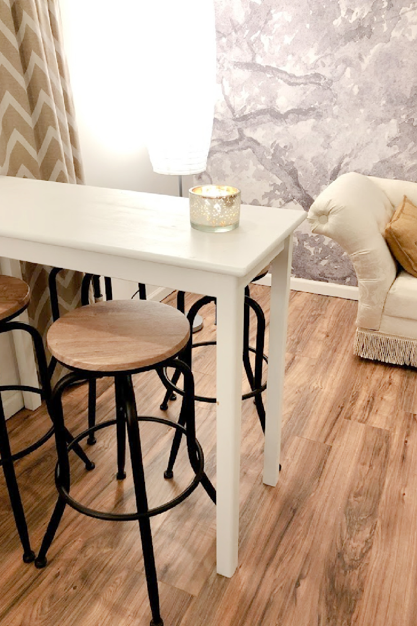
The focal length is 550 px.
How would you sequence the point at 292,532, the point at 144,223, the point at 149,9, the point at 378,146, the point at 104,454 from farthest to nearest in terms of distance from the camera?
the point at 378,146
the point at 149,9
the point at 104,454
the point at 292,532
the point at 144,223

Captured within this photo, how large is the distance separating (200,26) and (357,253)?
128 cm

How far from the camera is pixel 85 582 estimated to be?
1.51m

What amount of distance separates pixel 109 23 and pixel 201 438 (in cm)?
188

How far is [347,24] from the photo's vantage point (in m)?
2.90

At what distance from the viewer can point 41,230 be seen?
136 cm

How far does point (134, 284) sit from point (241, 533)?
168cm

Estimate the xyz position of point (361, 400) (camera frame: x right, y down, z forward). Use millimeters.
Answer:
(654, 371, 2354)

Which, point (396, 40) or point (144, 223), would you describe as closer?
point (144, 223)

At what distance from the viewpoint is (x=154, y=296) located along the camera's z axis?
323 centimetres

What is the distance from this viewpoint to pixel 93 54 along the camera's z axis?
7.96ft

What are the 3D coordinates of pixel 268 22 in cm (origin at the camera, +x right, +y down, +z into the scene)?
(33, -161, 305)

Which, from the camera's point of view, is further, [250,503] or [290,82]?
[290,82]

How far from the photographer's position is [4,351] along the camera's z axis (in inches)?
83.4

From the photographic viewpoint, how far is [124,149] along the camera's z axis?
2766 millimetres

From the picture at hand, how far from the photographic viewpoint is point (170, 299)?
333 cm

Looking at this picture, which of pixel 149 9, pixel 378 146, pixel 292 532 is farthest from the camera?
pixel 378 146

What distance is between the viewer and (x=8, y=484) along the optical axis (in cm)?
155

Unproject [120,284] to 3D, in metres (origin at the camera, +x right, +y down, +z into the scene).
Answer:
(-0.45, -0.14, 2.84)

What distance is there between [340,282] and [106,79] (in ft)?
5.80

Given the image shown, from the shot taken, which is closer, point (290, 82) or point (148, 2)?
point (148, 2)

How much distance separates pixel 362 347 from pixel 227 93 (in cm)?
173

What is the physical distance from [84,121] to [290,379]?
58.0 inches
